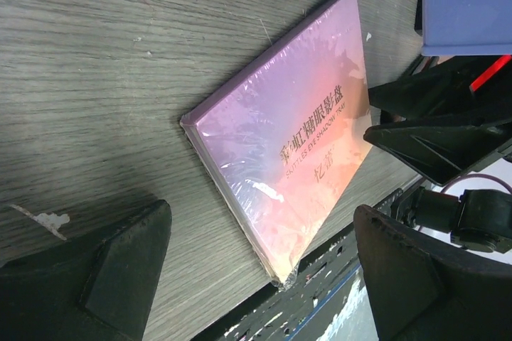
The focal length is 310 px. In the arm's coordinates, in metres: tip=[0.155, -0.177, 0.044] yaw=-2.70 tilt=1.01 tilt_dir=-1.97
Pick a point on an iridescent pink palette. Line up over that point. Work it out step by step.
Iridescent pink palette: pixel (274, 129)
Where the gripper would land: (211, 193)
Error right in the image ≈ 0.040 m
Error up in the image ≈ 0.032 m
Image right, in the arm's axes = (cos(yaw), sin(yaw)) = (cos(-2.70), sin(-2.70)) = (-0.904, -0.427)
Image up, in the arm's axes = (-sin(yaw), cos(yaw)) = (0.427, -0.904)
Move = error right * image right + error up * image up = 0.040 * (-0.904, -0.427) + 0.032 * (0.427, -0.904) = (-0.022, -0.046) m
New position = tip + move = (0.155, -0.177) + (-0.022, -0.046) = (0.133, -0.223) m
Length of the move = sqrt((-0.022)^2 + (-0.046)^2) = 0.051 m
Lined up to begin with (within 0.02 m)? 0.051 >= 0.02, so no
